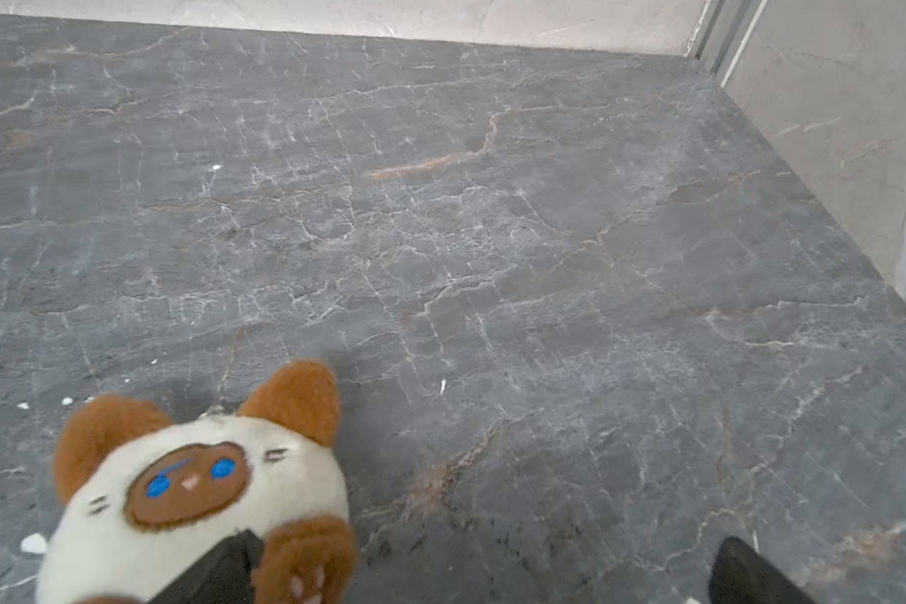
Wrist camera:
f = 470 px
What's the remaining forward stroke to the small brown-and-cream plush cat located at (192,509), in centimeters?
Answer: 2.1 centimeters
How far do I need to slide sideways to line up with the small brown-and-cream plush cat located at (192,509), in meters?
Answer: left by 0.079 meters
